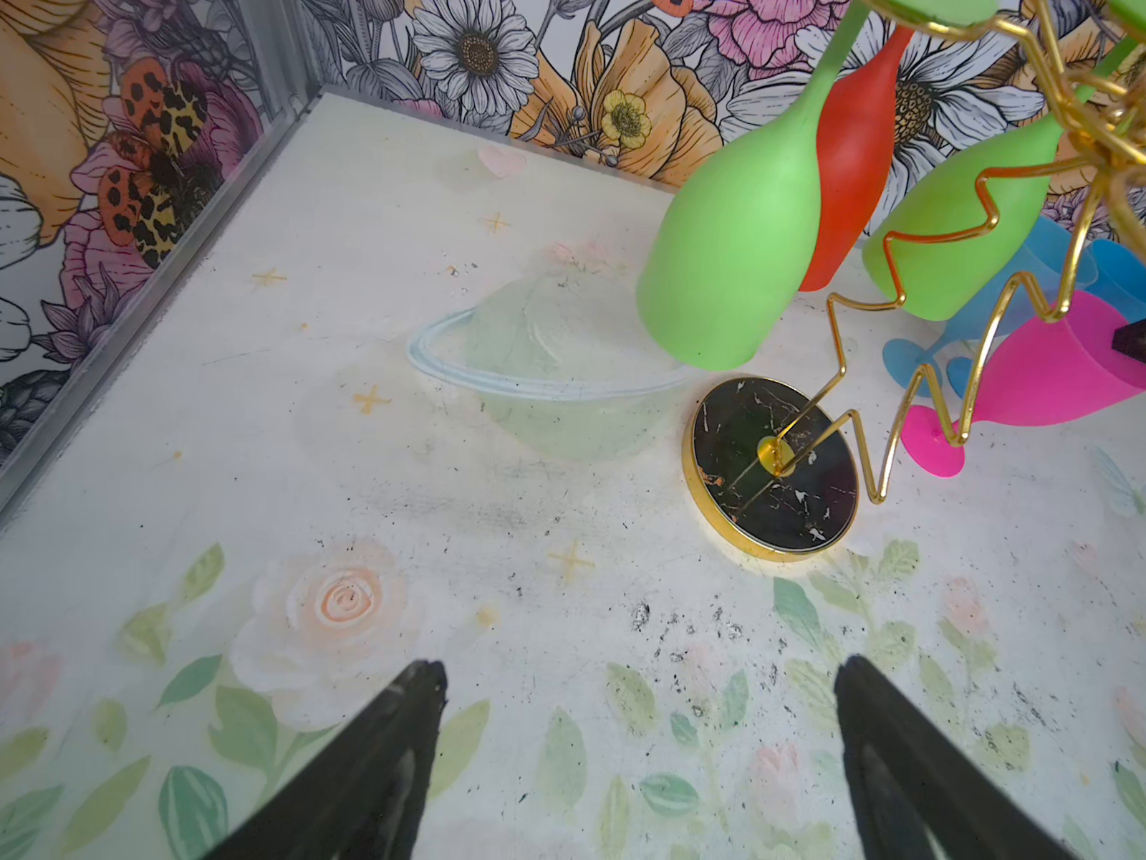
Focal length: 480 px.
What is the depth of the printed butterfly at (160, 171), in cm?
38.0
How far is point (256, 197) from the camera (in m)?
0.420
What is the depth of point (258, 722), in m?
0.256
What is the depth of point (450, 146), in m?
0.521
